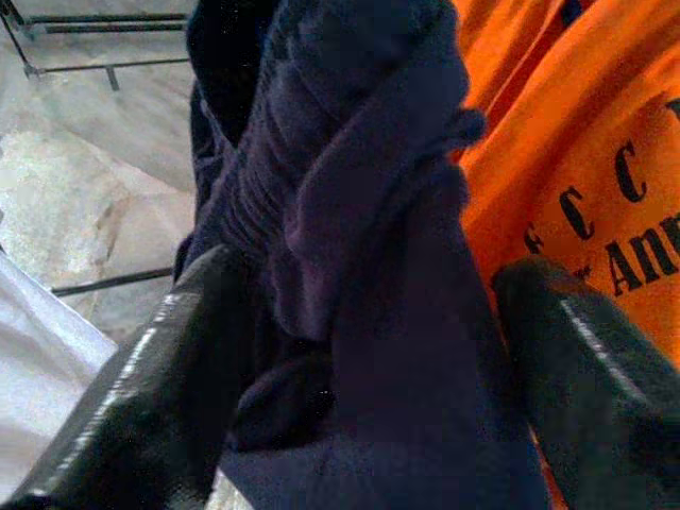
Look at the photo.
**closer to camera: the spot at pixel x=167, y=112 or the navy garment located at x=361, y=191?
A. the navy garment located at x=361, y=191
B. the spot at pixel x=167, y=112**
A

